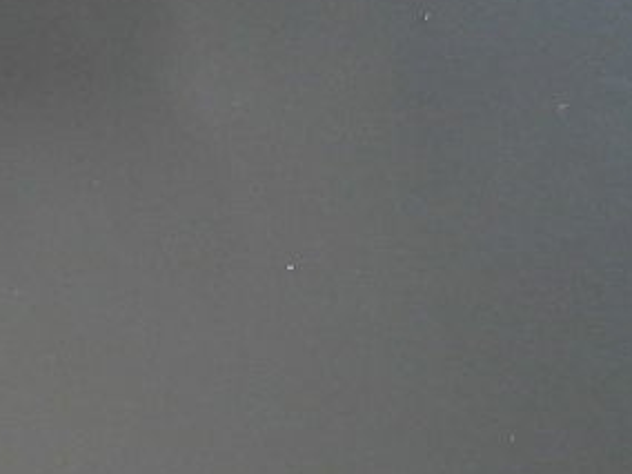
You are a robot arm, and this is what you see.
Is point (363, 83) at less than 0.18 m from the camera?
no
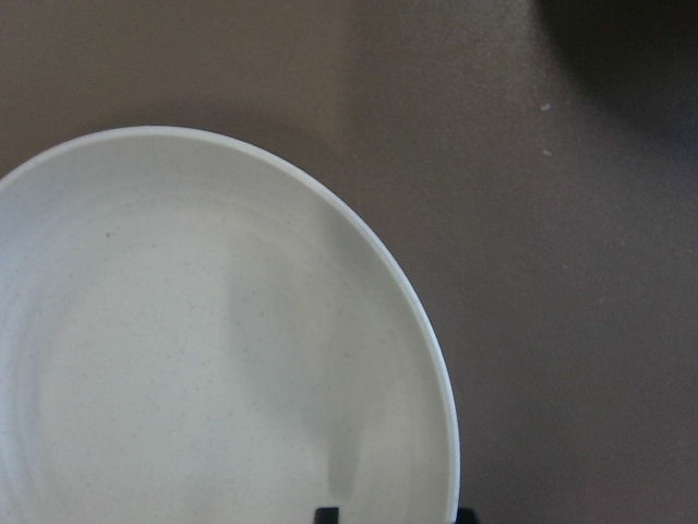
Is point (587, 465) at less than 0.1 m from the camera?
no
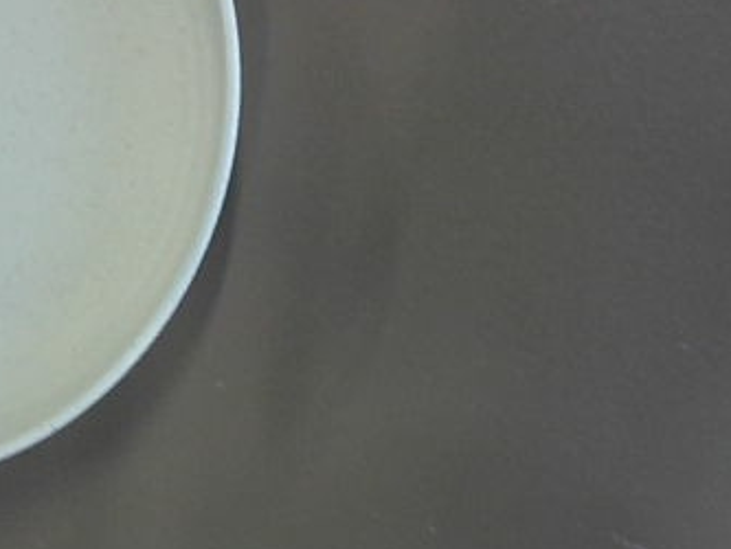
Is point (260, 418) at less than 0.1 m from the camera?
no
